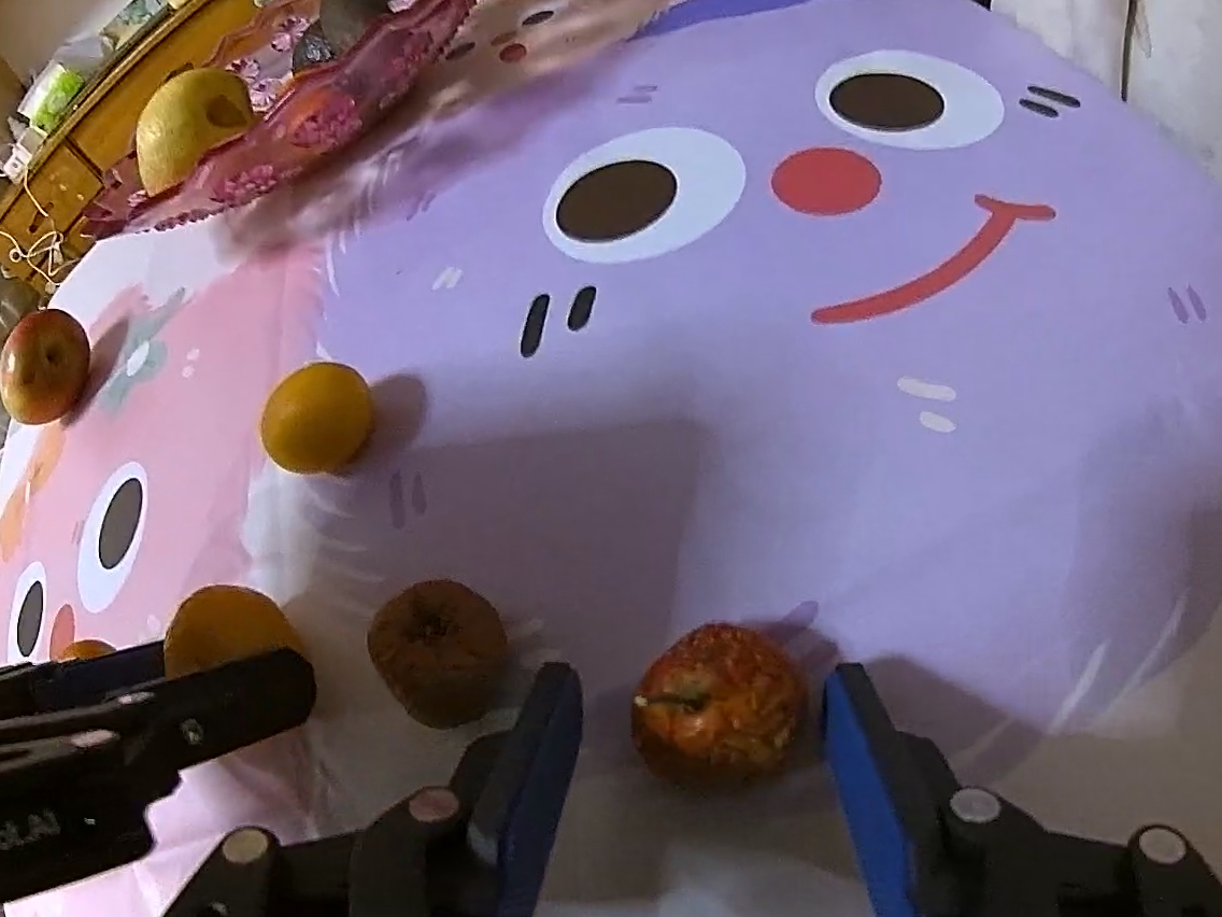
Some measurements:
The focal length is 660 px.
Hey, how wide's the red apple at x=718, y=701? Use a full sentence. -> A gripper closing on the red apple at x=718, y=701 needs an opening of about 3.2 centimetres.
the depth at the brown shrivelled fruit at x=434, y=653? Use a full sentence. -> By my estimate, the brown shrivelled fruit at x=434, y=653 is 12.5 centimetres from the camera.
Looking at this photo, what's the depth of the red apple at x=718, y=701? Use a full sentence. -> Along the camera's viewing axis, the red apple at x=718, y=701 is 10.9 centimetres out.
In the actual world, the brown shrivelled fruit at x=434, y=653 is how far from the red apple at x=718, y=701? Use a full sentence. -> Measured point to point, the brown shrivelled fruit at x=434, y=653 and the red apple at x=718, y=701 are 6.0 centimetres apart.
